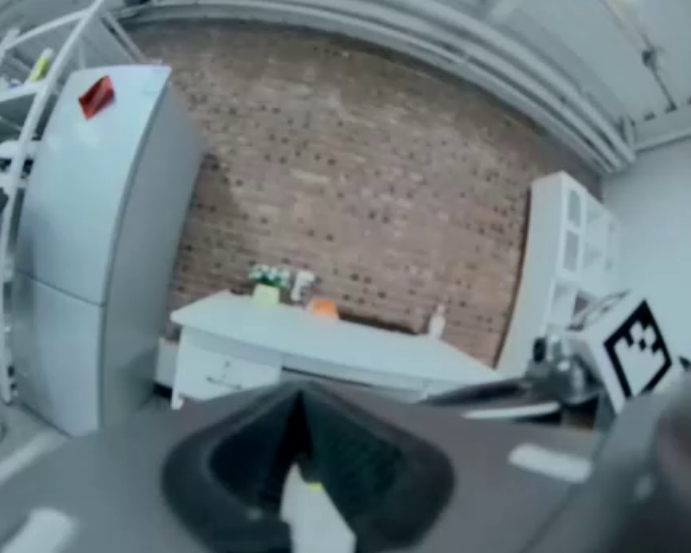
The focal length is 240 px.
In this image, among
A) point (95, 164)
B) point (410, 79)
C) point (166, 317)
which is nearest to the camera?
point (95, 164)

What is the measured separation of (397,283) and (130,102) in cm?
144.3

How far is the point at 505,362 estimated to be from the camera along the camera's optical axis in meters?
1.45

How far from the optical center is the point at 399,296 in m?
1.37

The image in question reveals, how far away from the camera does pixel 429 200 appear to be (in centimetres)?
137.1

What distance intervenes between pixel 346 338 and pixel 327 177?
2.731 feet

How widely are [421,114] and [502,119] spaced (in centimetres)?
71.0

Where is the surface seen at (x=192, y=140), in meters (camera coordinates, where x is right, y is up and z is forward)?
(-0.672, 0.618, 0.852)

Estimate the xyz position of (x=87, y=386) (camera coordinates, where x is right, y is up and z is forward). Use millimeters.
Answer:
(-886, -420, 526)

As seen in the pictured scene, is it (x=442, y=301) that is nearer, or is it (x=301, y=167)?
(x=301, y=167)

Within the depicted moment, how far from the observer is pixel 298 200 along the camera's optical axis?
120.9 centimetres

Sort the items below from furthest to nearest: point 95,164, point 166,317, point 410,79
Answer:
point 410,79
point 166,317
point 95,164

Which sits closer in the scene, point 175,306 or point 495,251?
point 175,306

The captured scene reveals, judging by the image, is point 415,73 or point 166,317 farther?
point 415,73

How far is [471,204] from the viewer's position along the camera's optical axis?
4.719ft

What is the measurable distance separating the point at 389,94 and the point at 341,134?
44.2cm

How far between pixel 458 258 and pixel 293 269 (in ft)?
3.22

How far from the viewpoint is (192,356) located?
0.63 meters

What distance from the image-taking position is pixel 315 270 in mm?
1258

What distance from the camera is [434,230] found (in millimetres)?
1391

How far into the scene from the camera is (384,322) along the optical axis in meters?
1.34

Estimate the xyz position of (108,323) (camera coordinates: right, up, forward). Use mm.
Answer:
(-799, -180, 585)

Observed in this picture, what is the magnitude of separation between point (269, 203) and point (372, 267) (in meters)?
0.65
